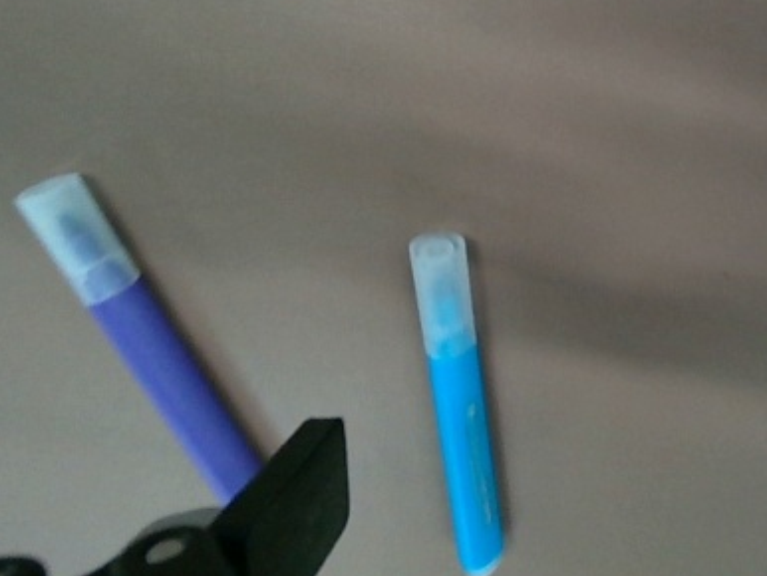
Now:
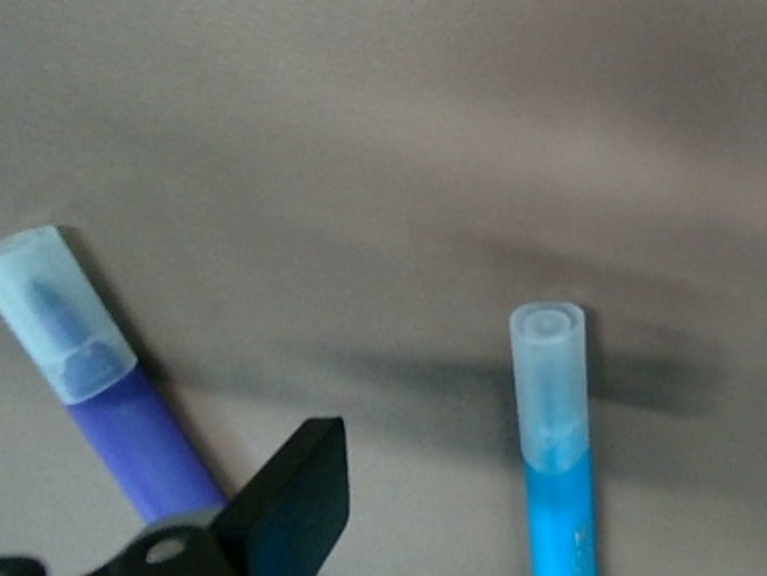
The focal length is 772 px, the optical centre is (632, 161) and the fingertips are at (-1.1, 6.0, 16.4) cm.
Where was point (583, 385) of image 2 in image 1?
[468, 292]
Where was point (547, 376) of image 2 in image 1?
[438, 287]
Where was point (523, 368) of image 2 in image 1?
[420, 281]
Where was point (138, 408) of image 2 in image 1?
[140, 311]
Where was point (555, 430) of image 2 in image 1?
[447, 327]
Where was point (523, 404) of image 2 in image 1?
[422, 307]
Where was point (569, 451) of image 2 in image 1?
[459, 343]
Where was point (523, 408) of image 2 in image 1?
[422, 310]
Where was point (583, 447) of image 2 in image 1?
[471, 340]
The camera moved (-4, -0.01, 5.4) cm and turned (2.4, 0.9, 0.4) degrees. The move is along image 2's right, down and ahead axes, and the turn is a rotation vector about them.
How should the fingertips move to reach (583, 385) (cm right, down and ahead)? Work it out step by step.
Match in image 1: (468, 292)
Lens distortion: small
With the camera's turn undone = (468, 292) rotated by (-2.4, -0.9, -0.4) degrees = (455, 327)
Shift in x = 455 - 583 = -128 px
Pixels from centre = 455 - 632 = -177 px
Depth = (focal length × move right - pixels from centre × move ahead) / shift = (772 × (-4) - (-177) × 5.4) / (-128) = (-3088 - (-955.8)) / (-128) = -2132.2 / (-128) = 16.7 cm
Right of the camera = (x - centre x) × depth / focal length = (583 - 632) × 16.7 / 772 = -1.1 cm
Down from the camera = (y - centre y) × depth / focal length = (385 - 161) × 16.7 / 772 = 4.8 cm
Offset = (right, down, depth) - fingertips = (-1.1, 4.8, 16.7) - (-1.1, 6.0, 16.4) = (0.0, -1.2, 0.3) cm
Would closing now pinch that exact spot? maybe
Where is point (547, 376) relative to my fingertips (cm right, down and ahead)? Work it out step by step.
Match in image 1: (438, 287)
Lens distortion: small
With the camera's turn undone = (438, 287) rotated by (-2.4, -0.9, -0.4) degrees = (424, 322)
Shift in x = 424 - 547 = -123 px
Pixels from centre = 424 - 632 = -208 px
Depth = (focal length × move right - pixels from centre × move ahead) / shift = (772 × (-4) - (-208) × 5.4) / (-123) = (-3088 - (-1123.2)) / (-123) = -1964.8 / (-123) = 16.0 cm
Right of the camera = (x - centre x) × depth / focal length = (547 - 632) × 16.0 / 772 = -1.8 cm
Down from the camera = (y - centre y) × depth / focal length = (376 - 161) × 16.0 / 772 = 4.5 cm
Offset = (right, down, depth) - fingertips = (-1.8, 4.5, 16.0) - (-1.1, 6.0, 16.4) = (-0.7, -1.5, -0.4) cm
Would closing now pinch that exact spot? maybe
